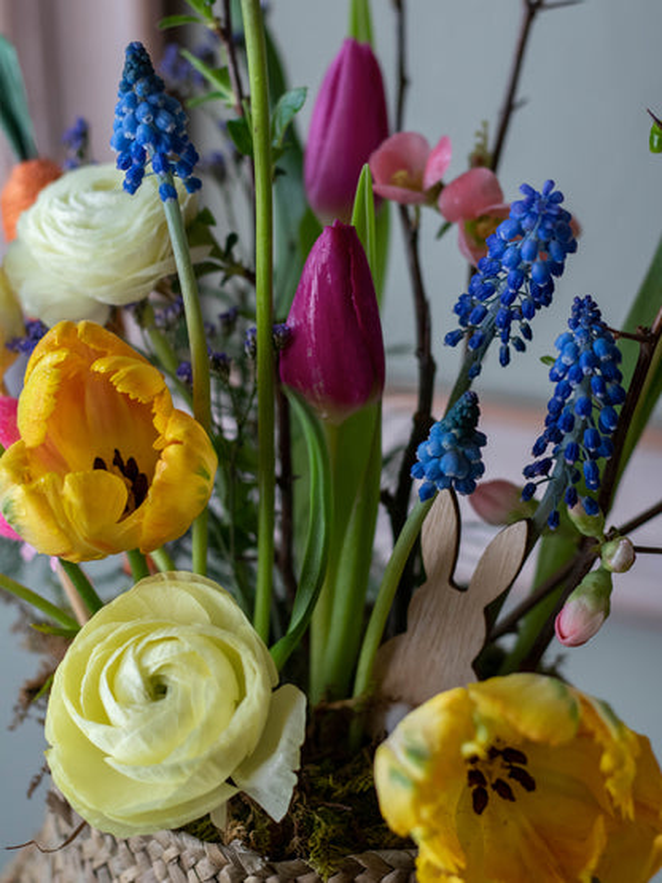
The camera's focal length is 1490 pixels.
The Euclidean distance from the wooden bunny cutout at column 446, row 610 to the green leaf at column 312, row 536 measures 39 mm.
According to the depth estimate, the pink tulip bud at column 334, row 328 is 346 mm from the camera.
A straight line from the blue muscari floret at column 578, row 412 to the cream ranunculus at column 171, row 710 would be 111 mm long.
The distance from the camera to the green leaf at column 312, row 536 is 366 mm.
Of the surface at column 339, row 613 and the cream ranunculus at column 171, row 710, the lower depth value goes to the cream ranunculus at column 171, row 710.
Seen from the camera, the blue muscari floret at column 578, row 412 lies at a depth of 327 mm.
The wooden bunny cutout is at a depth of 372 mm.
